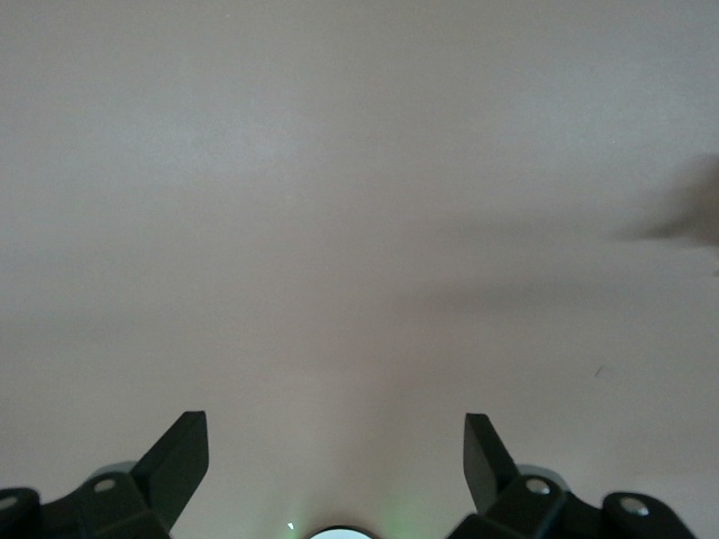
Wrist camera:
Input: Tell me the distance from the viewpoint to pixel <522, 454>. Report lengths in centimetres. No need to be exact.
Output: I'd estimate 64 cm.
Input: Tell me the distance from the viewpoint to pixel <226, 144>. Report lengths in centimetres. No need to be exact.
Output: I'd estimate 55 cm.
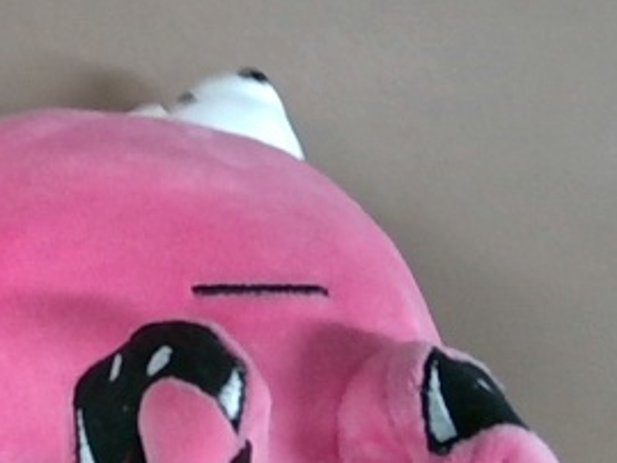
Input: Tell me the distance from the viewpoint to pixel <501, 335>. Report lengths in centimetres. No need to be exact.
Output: I'd estimate 75 cm.
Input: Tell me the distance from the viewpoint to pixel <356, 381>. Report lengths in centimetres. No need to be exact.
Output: I'd estimate 20 cm.
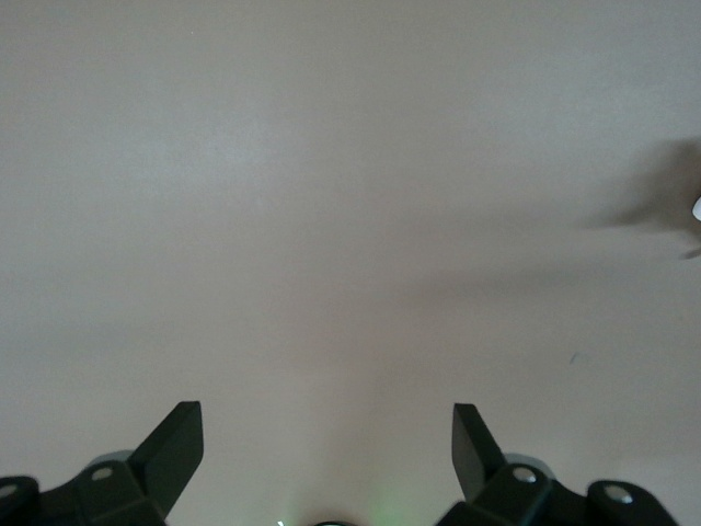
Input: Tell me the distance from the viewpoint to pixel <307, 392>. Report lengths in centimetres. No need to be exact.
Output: I'd estimate 62 cm.
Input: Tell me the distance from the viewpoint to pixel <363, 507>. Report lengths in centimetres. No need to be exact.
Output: I'd estimate 66 cm.
